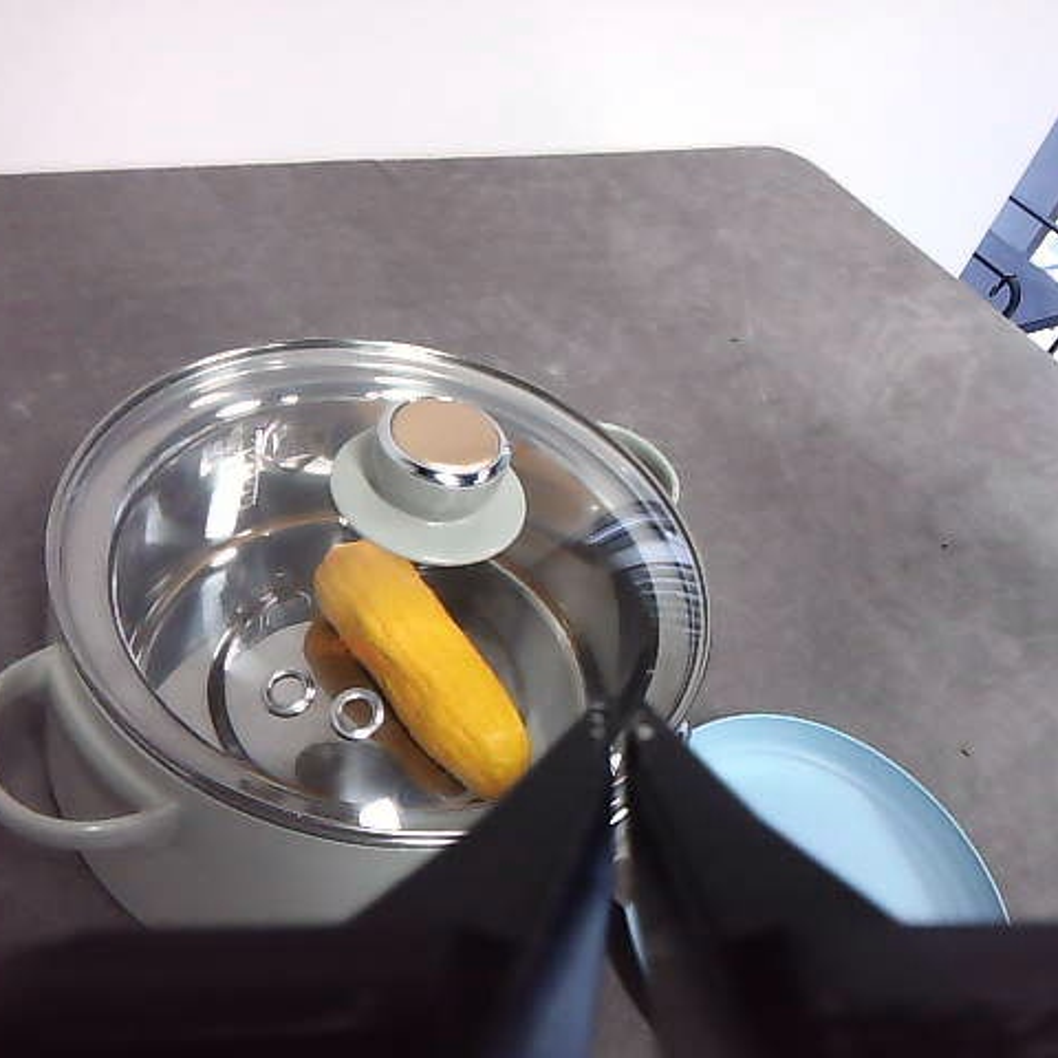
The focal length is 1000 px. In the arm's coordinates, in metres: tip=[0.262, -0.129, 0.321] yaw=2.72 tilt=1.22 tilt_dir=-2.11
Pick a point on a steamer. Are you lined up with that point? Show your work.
Steamer: pixel (184, 851)
Spot straight below the gripper: below the image
Error right in the image ~ -0.080 m
Error up in the image ~ 0.085 m
Image right, in the arm's axes = (cos(yaw), sin(yaw)) = (cos(2.72), sin(2.72)) = (-0.912, 0.409)
Image up, in the arm's axes = (-sin(yaw), cos(yaw)) = (-0.409, -0.912)
Move = error right * image right + error up * image up = -0.080 * (-0.912, 0.409) + 0.085 * (-0.409, -0.912) = (0.038, -0.110) m
New position = tip + move = (0.262, -0.129) + (0.038, -0.110) = (0.300, -0.239) m
Distance to move = sqrt(0.038**2 + (-0.110)**2) = 0.116 m
Lined up (within 0.02 m)? 0.116 >= 0.02, so no
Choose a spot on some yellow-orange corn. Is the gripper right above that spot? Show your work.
Yellow-orange corn: pixel (426, 664)
Spot straight below the gripper: below the image
Error right in the image ~ -0.017 m
Error up in the image ~ 0.187 m
Image right, in the arm's axes = (cos(yaw), sin(yaw)) = (cos(2.72), sin(2.72)) = (-0.912, 0.409)
Image up, in the arm's axes = (-sin(yaw), cos(yaw)) = (-0.409, -0.912)
Move = error right * image right + error up * image up = -0.017 * (-0.912, 0.409) + 0.187 * (-0.409, -0.912) = (-0.061, -0.177) m
New position = tip + move = (0.262, -0.129) + (-0.061, -0.177) = (0.201, -0.306) m
Distance to move = sqrt((-0.061)**2 + (-0.177)**2) = 0.187 m
Lined up (within 0.02 m)? 0.187 >= 0.02, so no
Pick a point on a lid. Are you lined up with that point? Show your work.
Lid: pixel (371, 574)
Spot straight below the gripper: below the image
Error right in the image ~ -0.047 m
Error up in the image ~ 0.224 m
Image right, in the arm's axes = (cos(yaw), sin(yaw)) = (cos(2.72), sin(2.72)) = (-0.912, 0.409)
Image up, in the arm's axes = (-sin(yaw), cos(yaw)) = (-0.409, -0.912)
Move = error right * image right + error up * image up = -0.047 * (-0.912, 0.409) + 0.224 * (-0.409, -0.912) = (-0.049, -0.224) m
New position = tip + move = (0.262, -0.129) + (-0.049, -0.224) = (0.213, -0.353) m
Distance to move = sqrt((-0.049)**2 + (-0.224)**2) = 0.229 m
Lined up (within 0.02 m)? 0.229 >= 0.02, so no
